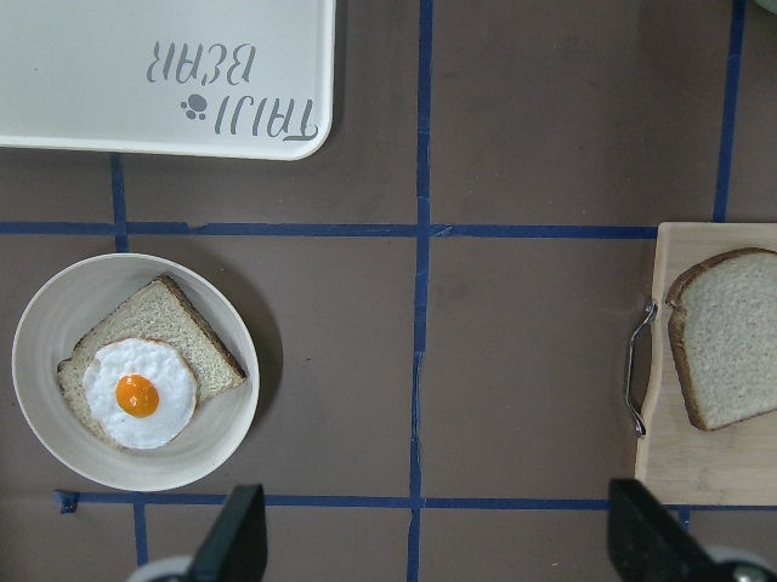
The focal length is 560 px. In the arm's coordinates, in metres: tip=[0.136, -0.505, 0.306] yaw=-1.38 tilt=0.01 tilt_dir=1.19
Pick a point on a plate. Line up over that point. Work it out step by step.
Plate: at (50, 315)
Spot straight below the gripper: (409, 321)
Gap right in the image ~ -0.288 m
Gap up in the image ~ 0.012 m
Image right, in the arm's axes = (cos(yaw), sin(yaw)) = (cos(-1.38), sin(-1.38)) = (0.190, -0.982)
Image up, in the arm's axes = (-sin(yaw), cos(yaw)) = (0.982, 0.190)
Move = gap right * image right + gap up * image up = -0.288 * (0.190, -0.982) + 0.012 * (0.982, 0.190) = (-0.043, 0.285) m
Goal = tip + move = (0.136, -0.505) + (-0.043, 0.285) = (0.093, -0.220) m
Distance to move = sqrt((-0.043)**2 + 0.285**2) = 0.288 m
Already lined up (within 0.02 m)? 0.288 >= 0.02, so no
